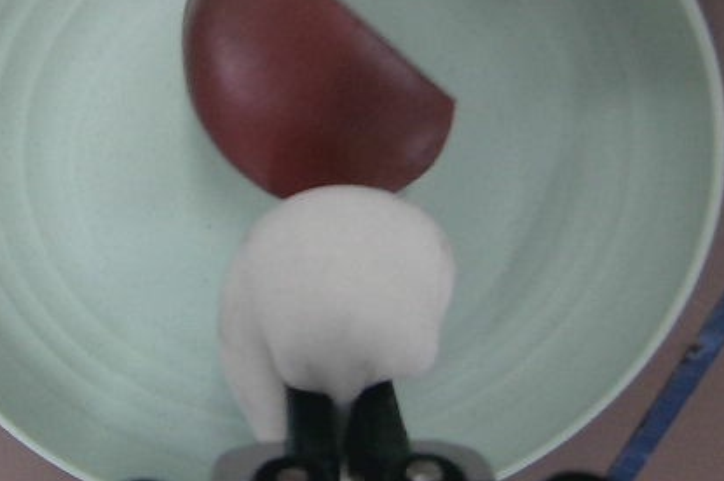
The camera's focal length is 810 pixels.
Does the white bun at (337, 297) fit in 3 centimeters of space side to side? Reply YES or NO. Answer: NO
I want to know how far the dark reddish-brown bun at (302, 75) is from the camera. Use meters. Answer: Looks like 0.16 meters.
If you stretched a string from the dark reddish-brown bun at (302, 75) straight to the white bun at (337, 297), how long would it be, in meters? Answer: About 0.04 meters apart.
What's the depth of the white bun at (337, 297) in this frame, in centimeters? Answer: About 16 centimeters.
